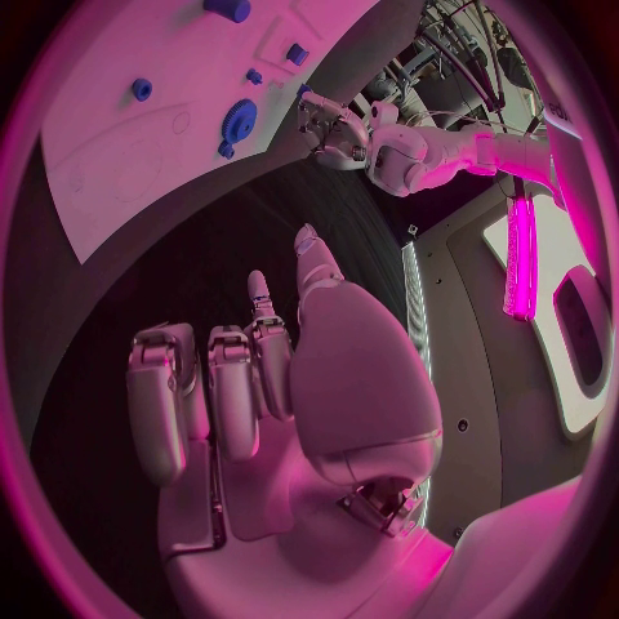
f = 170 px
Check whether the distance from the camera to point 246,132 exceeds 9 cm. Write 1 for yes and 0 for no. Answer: 1
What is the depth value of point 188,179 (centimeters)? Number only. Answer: 20.5
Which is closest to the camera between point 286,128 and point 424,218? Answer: point 286,128
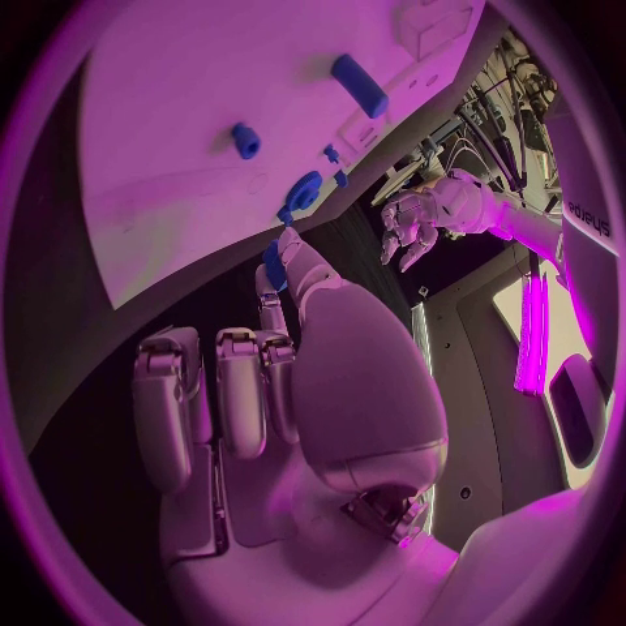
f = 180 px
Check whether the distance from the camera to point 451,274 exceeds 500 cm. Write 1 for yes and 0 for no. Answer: 0
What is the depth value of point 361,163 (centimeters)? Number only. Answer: 31.9
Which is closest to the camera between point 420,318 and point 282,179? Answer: point 282,179
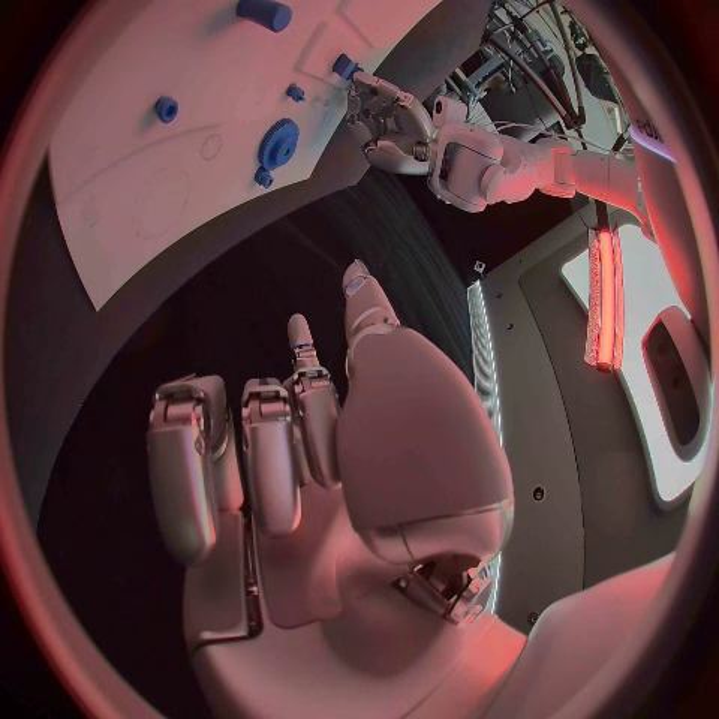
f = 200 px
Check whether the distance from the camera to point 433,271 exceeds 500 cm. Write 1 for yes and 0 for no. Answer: 0
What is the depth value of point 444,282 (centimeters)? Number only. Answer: 203.5
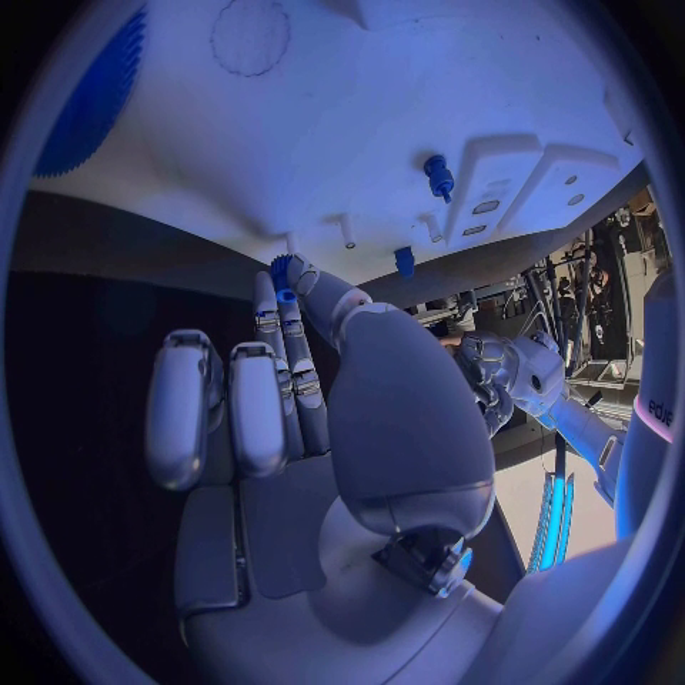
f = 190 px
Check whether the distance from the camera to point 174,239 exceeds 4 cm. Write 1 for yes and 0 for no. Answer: 1
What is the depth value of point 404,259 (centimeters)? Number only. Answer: 18.8
